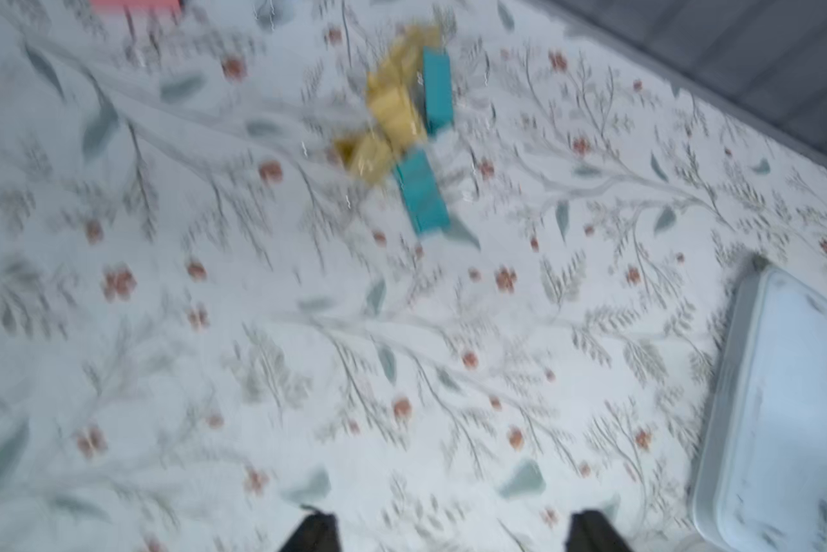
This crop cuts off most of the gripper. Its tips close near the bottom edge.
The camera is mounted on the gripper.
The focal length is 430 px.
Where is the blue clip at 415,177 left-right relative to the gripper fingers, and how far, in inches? Should be 0.8 in left.
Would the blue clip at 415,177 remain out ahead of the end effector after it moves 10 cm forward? Yes.
